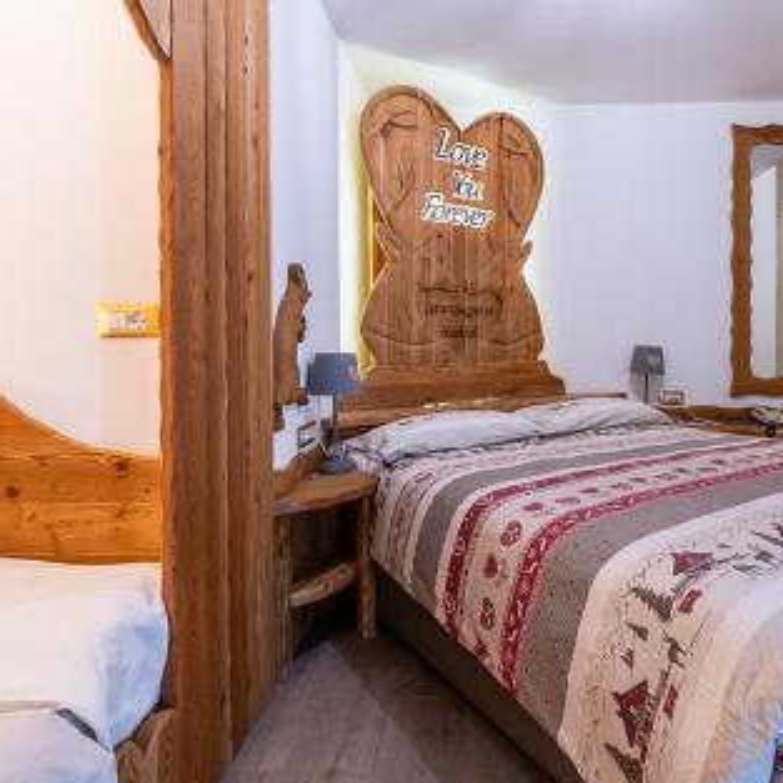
the table lamp at pixel (x=333, y=386), width
Tell me briefly. Answer: Best guess: 0.16m.
What's the physical length of the table lamp at pixel (x=333, y=386)? Tell me briefly. Answer: I make the table lamp at pixel (x=333, y=386) about 0.43m.
For my depth test, please say which of the wooden headboard at pixel (x=451, y=256) and the table lamp at pixel (x=333, y=386) is the farther object. Tell me briefly. Answer: Probably the wooden headboard.
